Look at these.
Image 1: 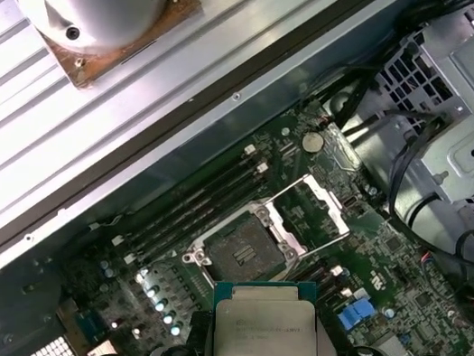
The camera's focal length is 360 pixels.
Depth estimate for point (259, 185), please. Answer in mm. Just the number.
339
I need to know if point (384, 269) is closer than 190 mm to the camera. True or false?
False.
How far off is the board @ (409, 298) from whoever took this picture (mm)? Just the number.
329
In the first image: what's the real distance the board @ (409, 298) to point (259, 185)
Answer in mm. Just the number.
176
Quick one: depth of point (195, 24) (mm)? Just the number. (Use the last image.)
381
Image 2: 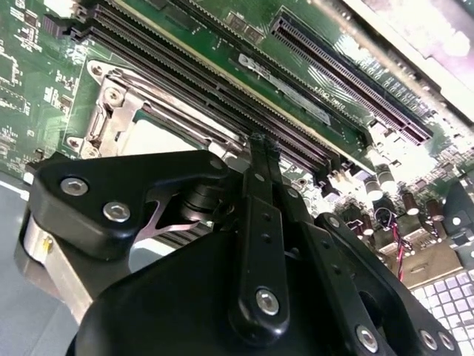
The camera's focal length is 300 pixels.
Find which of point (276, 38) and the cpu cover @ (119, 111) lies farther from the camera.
cpu cover @ (119, 111)
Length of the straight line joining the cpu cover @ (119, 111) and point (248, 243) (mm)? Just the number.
109
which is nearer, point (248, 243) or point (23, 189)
point (248, 243)
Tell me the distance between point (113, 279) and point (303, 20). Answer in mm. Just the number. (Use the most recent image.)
114
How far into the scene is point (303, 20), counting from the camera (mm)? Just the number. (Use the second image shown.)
117
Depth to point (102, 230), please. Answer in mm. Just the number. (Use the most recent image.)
67
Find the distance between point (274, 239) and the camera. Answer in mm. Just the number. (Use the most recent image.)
83
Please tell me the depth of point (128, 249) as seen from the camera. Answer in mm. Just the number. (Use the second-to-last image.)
329
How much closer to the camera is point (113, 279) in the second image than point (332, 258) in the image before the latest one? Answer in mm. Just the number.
261
